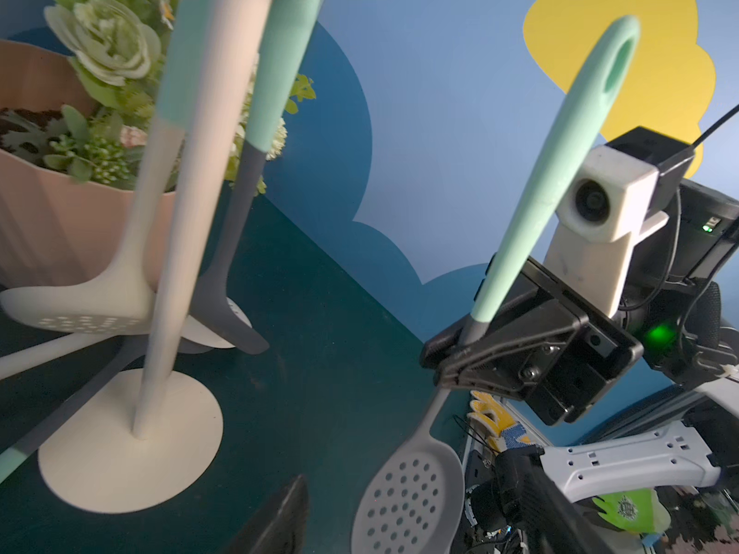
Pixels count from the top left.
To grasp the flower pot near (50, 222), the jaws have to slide left.
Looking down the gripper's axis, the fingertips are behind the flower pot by 193 mm.
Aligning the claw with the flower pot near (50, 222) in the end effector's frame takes 301 mm left and 27 mm up.
